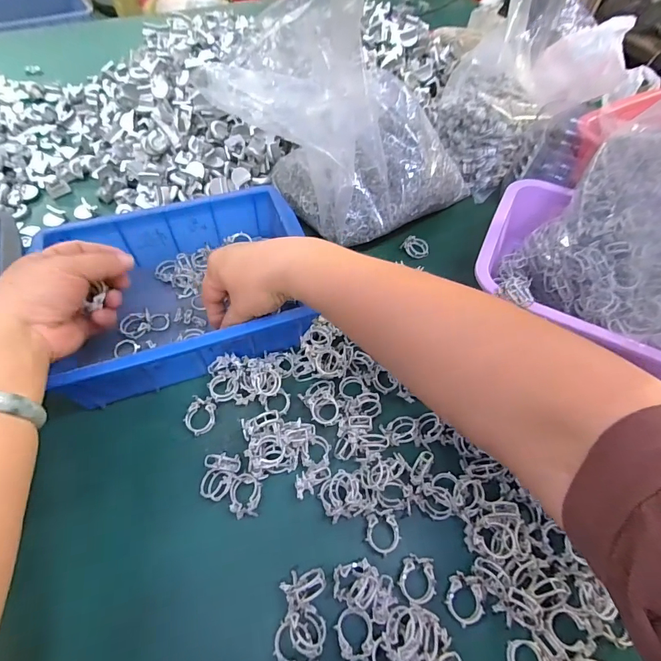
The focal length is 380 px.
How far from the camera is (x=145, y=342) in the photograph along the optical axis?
1.239 ft

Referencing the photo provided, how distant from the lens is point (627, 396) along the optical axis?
181mm

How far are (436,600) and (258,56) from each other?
0.68m

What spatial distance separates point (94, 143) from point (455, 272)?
51.7cm

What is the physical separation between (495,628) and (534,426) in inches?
7.12

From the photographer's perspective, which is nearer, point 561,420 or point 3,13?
point 561,420

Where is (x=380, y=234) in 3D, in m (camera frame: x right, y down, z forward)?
(0.057, -0.111, 0.437)

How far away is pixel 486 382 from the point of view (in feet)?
0.71

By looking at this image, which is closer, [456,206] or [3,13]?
[456,206]

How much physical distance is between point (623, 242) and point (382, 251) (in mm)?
241

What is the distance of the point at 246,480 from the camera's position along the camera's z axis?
31.0cm

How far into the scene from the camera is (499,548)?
0.29m

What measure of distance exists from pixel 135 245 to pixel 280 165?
0.20 metres

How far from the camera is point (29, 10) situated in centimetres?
172.1

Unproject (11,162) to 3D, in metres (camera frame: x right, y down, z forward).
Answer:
(-0.414, -0.218, 0.494)

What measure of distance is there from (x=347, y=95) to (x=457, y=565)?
17.64 inches

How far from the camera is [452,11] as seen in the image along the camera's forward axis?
801 mm

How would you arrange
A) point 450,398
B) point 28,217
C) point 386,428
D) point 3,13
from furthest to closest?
point 3,13 → point 28,217 → point 386,428 → point 450,398

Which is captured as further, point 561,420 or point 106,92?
point 106,92

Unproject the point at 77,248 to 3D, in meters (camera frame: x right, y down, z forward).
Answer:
(-0.208, -0.067, 0.313)

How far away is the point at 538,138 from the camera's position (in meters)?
0.44

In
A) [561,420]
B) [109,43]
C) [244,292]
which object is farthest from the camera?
[109,43]

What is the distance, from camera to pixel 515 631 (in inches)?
10.72
